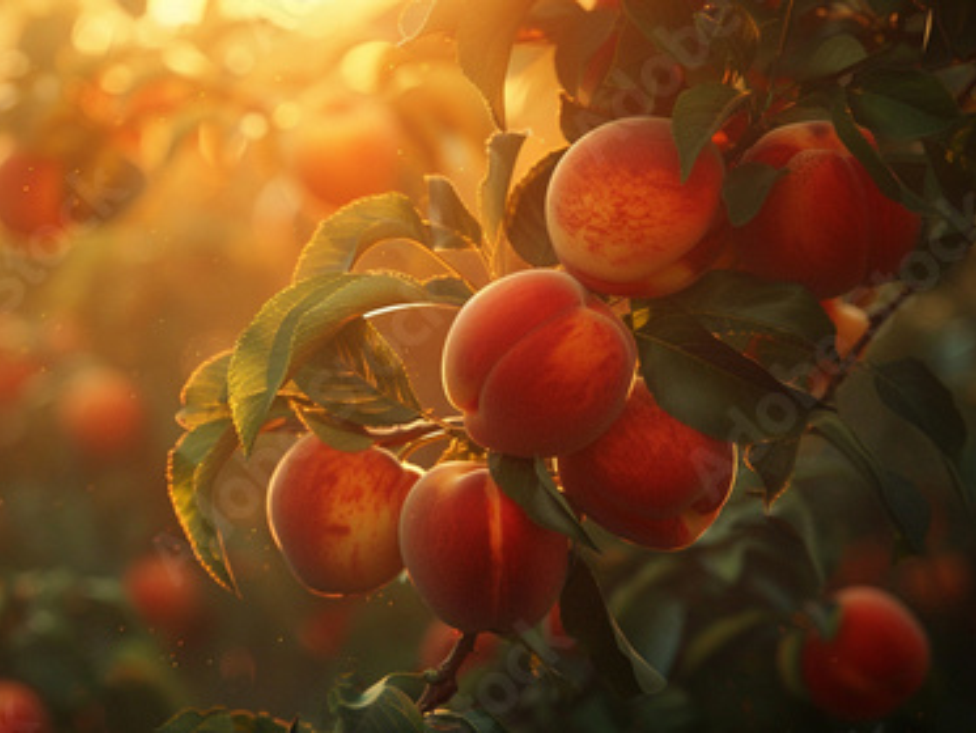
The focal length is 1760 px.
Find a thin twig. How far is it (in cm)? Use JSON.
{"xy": [446, 676], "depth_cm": 72.6}
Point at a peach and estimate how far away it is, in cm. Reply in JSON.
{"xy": [537, 365], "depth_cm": 62.7}
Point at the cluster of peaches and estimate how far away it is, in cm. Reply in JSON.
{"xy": [582, 380], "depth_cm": 62.2}
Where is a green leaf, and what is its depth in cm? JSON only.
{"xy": [302, 336], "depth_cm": 63.7}
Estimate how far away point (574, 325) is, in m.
0.626
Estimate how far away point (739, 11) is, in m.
0.636
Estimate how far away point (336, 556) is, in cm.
71.6
